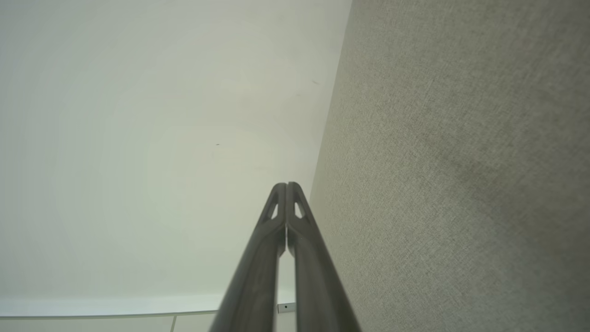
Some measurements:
In this photo, of pixel (483, 299) and pixel (551, 194), the more distant one is pixel (483, 299).
The distance between the lens and pixel (469, 224) is thirteen centimetres.
The estimated depth of pixel (539, 115) from the camera is ten centimetres.
In this image, the depth of pixel (448, 231) is roughly fifteen centimetres.
Pixel (457, 256) has a depth from the camera of fourteen centimetres.
In camera coordinates, pixel (523, 200) has a depth of eleven centimetres.
